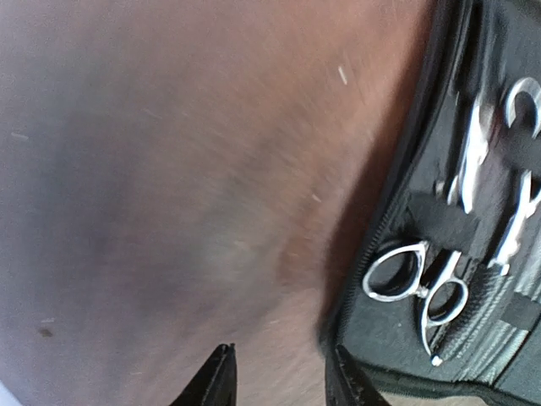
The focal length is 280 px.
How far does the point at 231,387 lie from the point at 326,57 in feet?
0.433

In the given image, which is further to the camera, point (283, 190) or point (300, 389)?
point (300, 389)

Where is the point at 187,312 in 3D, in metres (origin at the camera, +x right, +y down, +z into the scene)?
(-0.050, 0.055, 0.144)

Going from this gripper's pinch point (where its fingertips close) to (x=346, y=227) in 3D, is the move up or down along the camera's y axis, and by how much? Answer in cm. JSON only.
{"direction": "up", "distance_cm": 4.6}

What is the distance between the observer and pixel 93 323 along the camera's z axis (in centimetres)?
15.9

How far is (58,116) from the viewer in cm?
13.3

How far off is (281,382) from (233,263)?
8.0 centimetres

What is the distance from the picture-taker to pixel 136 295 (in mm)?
147

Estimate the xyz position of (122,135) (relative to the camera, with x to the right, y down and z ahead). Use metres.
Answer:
(-0.081, -0.039, 0.129)

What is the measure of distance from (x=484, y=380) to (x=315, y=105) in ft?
0.620

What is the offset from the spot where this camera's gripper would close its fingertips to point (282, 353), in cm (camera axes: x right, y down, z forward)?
(0.2, 2.4, 4.9)

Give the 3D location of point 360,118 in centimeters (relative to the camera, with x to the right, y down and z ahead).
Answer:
(3.6, -4.0, 11.4)

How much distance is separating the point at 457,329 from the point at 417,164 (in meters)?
0.088

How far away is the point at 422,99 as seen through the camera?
0.101 meters

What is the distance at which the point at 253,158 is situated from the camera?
12.4cm

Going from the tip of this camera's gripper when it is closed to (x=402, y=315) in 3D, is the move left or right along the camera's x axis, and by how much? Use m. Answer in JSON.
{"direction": "right", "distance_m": 0.058}

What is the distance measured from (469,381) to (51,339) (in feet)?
1.030

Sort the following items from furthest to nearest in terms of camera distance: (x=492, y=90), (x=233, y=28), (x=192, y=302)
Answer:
1. (x=192, y=302)
2. (x=233, y=28)
3. (x=492, y=90)

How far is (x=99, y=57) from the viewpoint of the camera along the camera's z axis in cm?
12.3

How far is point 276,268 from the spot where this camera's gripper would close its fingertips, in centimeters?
4.7

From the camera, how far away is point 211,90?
0.393ft

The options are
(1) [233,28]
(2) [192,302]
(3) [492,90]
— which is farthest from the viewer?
(2) [192,302]

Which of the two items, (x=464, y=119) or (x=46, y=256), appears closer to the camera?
(x=464, y=119)

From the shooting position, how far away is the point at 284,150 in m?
0.121

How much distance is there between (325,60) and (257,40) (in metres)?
0.032

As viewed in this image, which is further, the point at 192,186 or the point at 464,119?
the point at 192,186

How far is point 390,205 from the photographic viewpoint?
0.108 m
